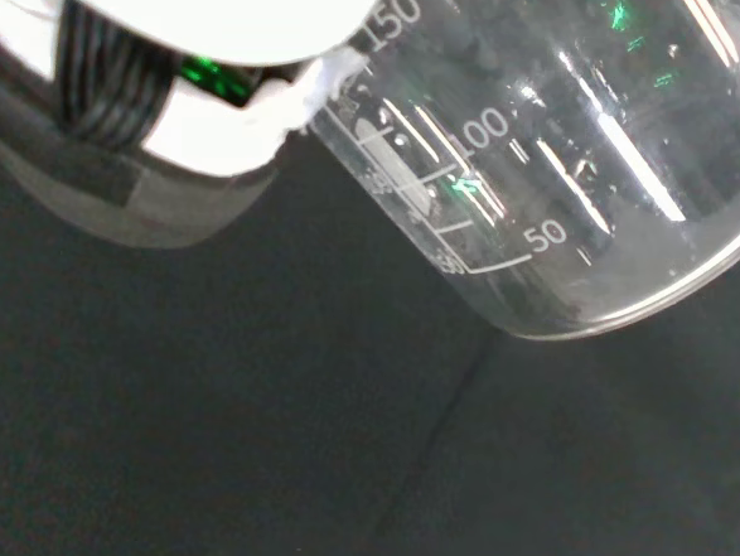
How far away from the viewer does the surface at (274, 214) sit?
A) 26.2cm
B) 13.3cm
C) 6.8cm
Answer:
A)
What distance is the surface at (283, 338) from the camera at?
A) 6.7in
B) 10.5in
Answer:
B)
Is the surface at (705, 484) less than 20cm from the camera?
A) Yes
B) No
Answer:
B)
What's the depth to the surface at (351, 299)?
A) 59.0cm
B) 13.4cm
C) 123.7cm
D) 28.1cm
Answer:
D)
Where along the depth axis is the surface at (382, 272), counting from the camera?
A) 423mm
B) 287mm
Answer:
B)
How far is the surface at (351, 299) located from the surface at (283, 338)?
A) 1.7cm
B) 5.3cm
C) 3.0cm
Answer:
C)
